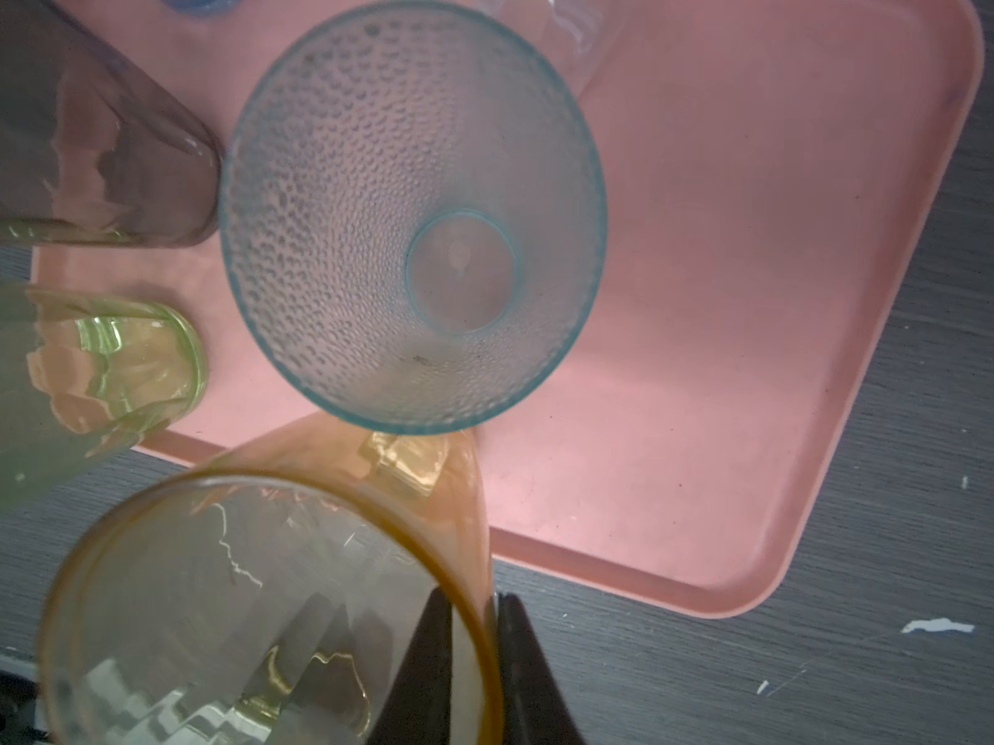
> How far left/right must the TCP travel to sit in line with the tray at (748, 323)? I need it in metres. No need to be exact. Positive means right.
0.13
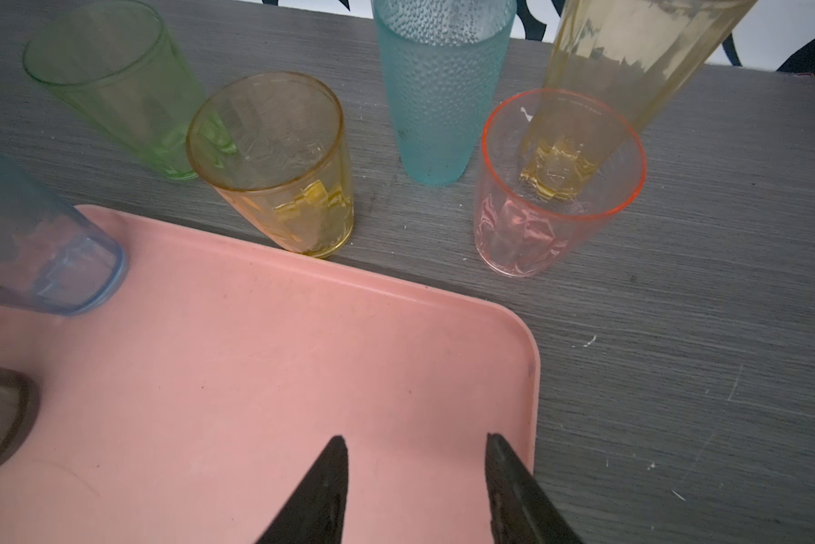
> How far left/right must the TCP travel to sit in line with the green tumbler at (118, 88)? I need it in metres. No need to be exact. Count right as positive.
-0.18
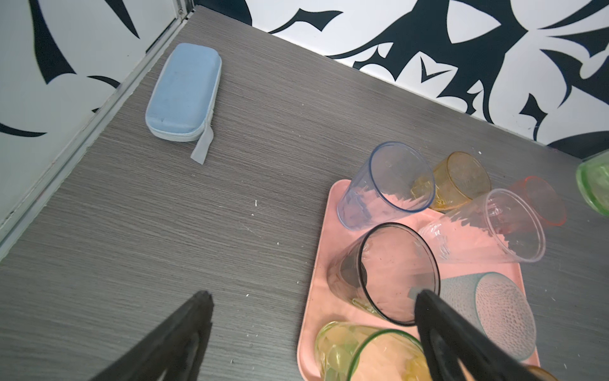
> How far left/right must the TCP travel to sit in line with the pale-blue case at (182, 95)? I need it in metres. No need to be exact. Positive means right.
-0.20
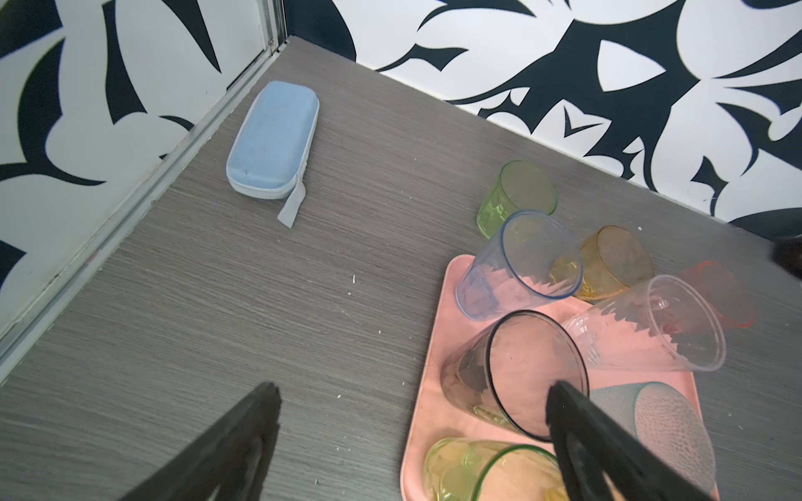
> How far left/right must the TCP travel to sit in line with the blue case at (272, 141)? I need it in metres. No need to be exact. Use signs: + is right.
-0.17
